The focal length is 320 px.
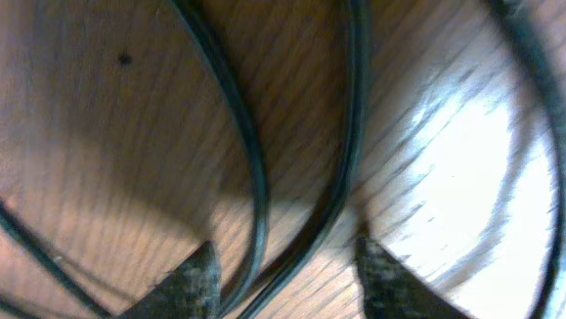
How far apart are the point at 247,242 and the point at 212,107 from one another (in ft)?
0.150

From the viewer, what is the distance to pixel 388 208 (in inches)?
3.40

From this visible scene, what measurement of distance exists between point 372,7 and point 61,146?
3.62 inches

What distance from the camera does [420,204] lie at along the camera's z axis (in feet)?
0.275

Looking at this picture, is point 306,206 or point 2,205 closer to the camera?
point 306,206

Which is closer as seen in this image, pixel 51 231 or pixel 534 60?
pixel 534 60

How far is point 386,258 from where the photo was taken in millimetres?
79

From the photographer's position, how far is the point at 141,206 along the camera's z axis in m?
0.100

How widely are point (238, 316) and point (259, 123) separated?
84 millimetres

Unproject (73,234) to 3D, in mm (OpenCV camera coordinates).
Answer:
(-75, 27, 113)

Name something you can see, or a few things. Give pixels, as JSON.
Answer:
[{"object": "thin black looped cable", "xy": [351, 129]}]

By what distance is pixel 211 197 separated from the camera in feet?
0.308

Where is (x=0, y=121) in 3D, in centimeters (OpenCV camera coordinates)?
(-8.2, -1.1, 9.1)

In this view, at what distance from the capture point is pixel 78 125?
8.8cm

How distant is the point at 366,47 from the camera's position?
6.5 centimetres

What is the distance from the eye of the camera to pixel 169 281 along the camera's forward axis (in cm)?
7.0

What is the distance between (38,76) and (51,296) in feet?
0.346

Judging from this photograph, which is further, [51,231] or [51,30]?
[51,231]
